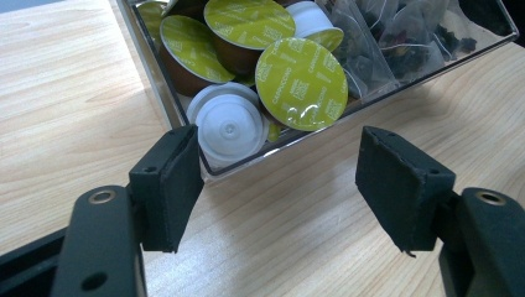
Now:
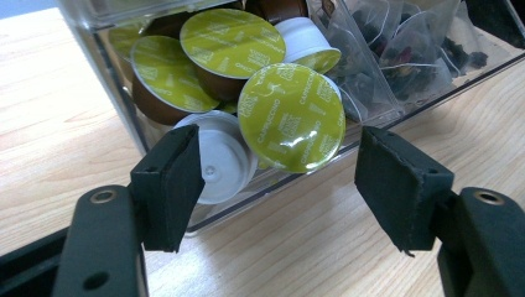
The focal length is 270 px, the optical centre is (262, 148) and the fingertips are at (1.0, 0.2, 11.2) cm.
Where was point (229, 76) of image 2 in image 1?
[247, 46]
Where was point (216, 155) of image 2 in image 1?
[235, 115]
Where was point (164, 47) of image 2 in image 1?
[186, 26]
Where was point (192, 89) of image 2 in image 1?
[212, 62]
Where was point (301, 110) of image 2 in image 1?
[309, 77]
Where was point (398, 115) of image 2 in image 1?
[394, 88]
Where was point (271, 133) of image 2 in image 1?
[284, 95]
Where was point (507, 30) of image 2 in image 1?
[493, 17]
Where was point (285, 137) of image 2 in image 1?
[296, 100]
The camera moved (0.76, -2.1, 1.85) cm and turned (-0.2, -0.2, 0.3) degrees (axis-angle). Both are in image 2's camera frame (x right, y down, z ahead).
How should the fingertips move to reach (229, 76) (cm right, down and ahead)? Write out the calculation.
Match in image 1: (247, 46)
Lens distortion: small
Corrected for the turn = (247, 46) rotated by (0.2, 0.2, -0.3) degrees = (247, 45)
Disparity in y = 45 − 76 = -31 px
Pixels from centre = 45 − 148 = -103 px
Depth = (focal length × move down − pixels from centre × move ahead) ÷ disparity = (270 × (-2.1) − (-103) × 1.85) ÷ (-31) = (-567 − (-190.55)) ÷ (-31) = -376.45 ÷ (-31) = 12.1 cm
Right of the camera = (x − centre x) × depth ÷ focal length = (229 − 262) × 12.1 ÷ 270 = -1.5 cm
Down from the camera = (y − centre y) × depth ÷ focal length = (76 − 148) × 12.1 ÷ 270 = -3.2 cm
From the fingertips = (right, down, depth) − fingertips = (-1.5, -3.2, 12.1) − (1.0, 0.2, 11.2) = (-2.5, -3.4, 0.9) cm
Between the fingers? no
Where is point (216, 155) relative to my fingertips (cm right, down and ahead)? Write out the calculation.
Match in image 1: (235, 115)
Lens distortion: small
Corrected for the turn = (235, 115) rotated by (0.2, 0.2, -0.3) degrees = (236, 114)
Disparity in y = 114 − 155 = -41 px
Pixels from centre = 114 − 148 = -34 px
Depth = (focal length × move down − pixels from centre × move ahead) ÷ disparity = (270 × (-2.1) − (-34) × 1.85) ÷ (-41) = (-567 − (-62.9)) ÷ (-41) = -504.1 ÷ (-41) = 12.3 cm
Right of the camera = (x − centre x) × depth ÷ focal length = (216 − 262) × 12.3 ÷ 270 = -2.1 cm
Down from the camera = (y − centre y) × depth ÷ focal length = (155 − 148) × 12.3 ÷ 270 = 0.3 cm
From the fingertips = (right, down, depth) − fingertips = (-2.1, 0.3, 12.3) − (1.0, 0.2, 11.2) = (-3.1, 0.1, 1.1) cm
Between the fingers? maybe
